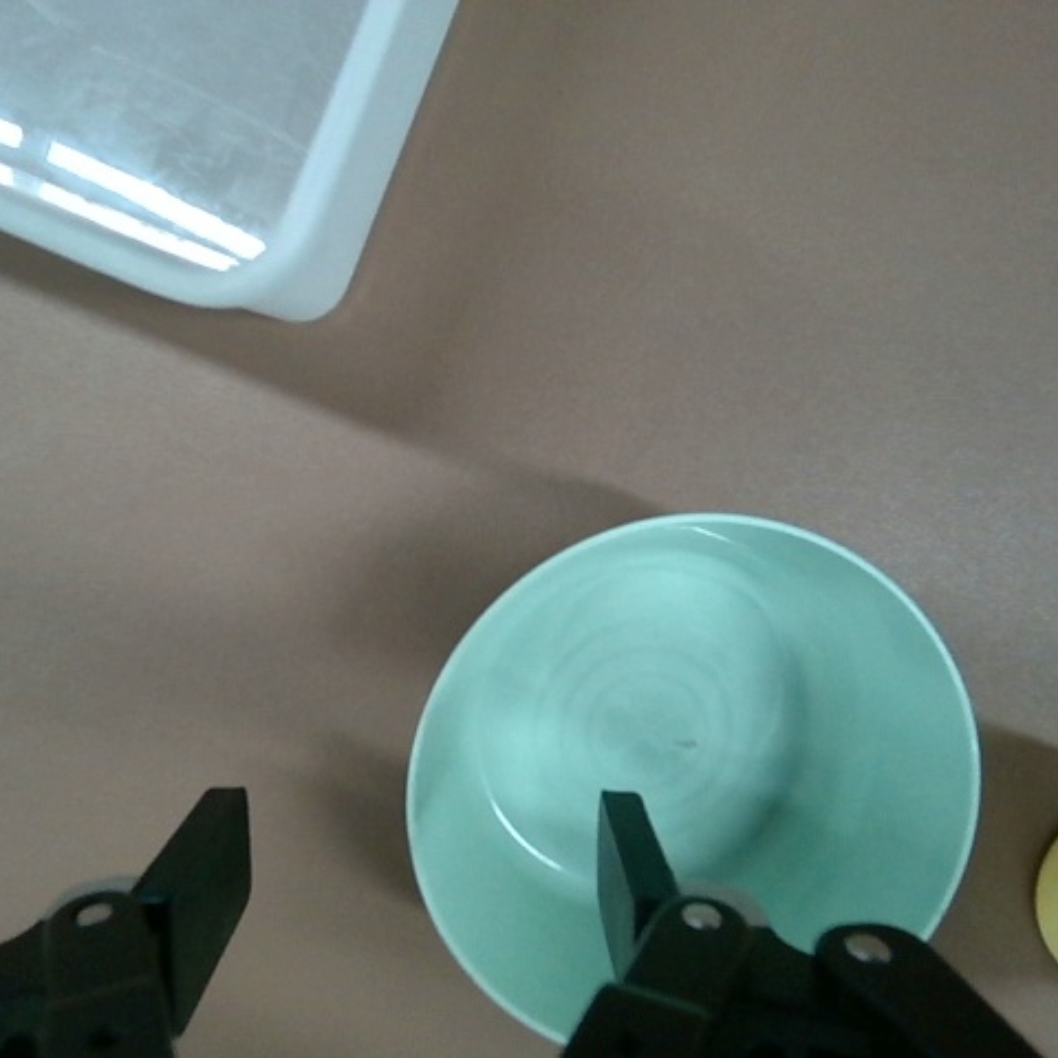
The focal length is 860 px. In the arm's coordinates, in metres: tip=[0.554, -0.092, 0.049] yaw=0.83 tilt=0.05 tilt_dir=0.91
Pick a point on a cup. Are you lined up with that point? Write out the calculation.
Cup: pixel (719, 666)
Where the gripper would land: (421, 839)
Offset right in the image ≈ 0.077 m
Offset up in the image ≈ 0.023 m
Image right, in the arm's axes = (cos(yaw), sin(yaw)) = (cos(0.83), sin(0.83)) = (0.675, 0.738)
Image up, in the arm's axes = (-sin(yaw), cos(yaw)) = (-0.738, 0.675)
Move = offset right · image right + offset up · image up = 0.077 · (0.675, 0.738) + 0.023 · (-0.738, 0.675) = (0.035, 0.072) m
Target = tip + move = (0.554, -0.092) + (0.035, 0.072) = (0.589, -0.020) m
Length of the move = √(0.035² + 0.072²) = 0.080 m
Lined up (within 0.02 m)? 0.080 ≥ 0.02, so no
